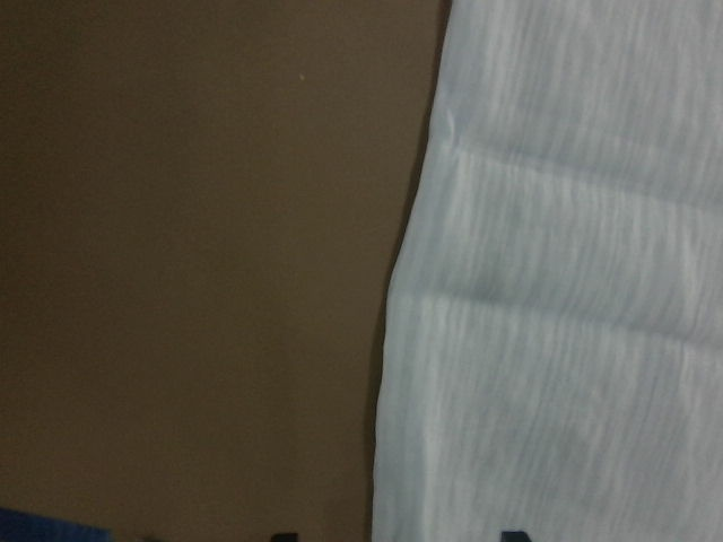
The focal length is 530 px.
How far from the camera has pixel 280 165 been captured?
0.501 ft

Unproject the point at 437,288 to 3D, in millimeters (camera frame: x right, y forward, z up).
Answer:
(22, 155, -4)

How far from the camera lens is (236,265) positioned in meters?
0.153

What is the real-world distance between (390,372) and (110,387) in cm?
8.2

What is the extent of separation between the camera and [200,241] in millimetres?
152

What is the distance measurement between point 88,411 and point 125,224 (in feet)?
0.183

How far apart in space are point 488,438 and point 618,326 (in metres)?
0.052

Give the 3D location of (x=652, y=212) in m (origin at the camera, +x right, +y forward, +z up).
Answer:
(0.088, 0.159, 0.019)

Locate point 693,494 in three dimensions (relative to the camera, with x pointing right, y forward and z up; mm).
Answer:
(103, 162, -68)

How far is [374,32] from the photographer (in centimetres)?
15.3

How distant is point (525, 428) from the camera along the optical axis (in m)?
0.158

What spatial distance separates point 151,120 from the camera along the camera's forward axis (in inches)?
5.91

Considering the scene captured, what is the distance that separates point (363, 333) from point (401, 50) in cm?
8.4

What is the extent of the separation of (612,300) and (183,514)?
0.143 m

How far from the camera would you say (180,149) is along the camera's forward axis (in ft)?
0.495

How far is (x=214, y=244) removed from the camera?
153 millimetres

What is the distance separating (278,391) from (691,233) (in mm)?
134

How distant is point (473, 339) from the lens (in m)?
0.156
